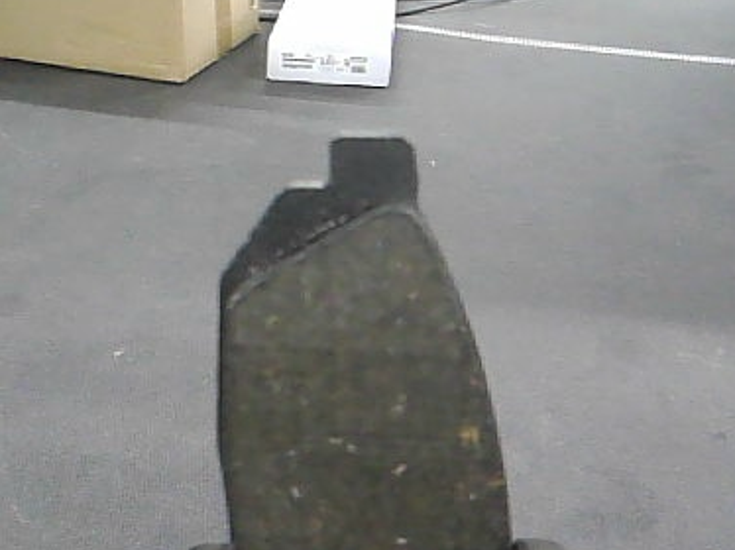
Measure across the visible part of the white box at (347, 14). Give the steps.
True size ≈ 13.4 cm
Endpoints: (282, 9), (394, 18)
Apparent size = sqrt((394 - 282)^2 + (18 - 9)^2) = 112 px
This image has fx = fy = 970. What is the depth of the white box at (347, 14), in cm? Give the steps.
Distance = focal length * true size / apparent size = 970 * 13.4 / 112 = 116.1 cm
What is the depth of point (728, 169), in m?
0.93
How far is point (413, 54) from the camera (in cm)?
119.4
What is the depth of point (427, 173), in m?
0.88
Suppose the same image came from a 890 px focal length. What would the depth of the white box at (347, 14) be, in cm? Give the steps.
Distance = focal length * true size / apparent size = 890 * 13.4 / 112 = 106.5 cm
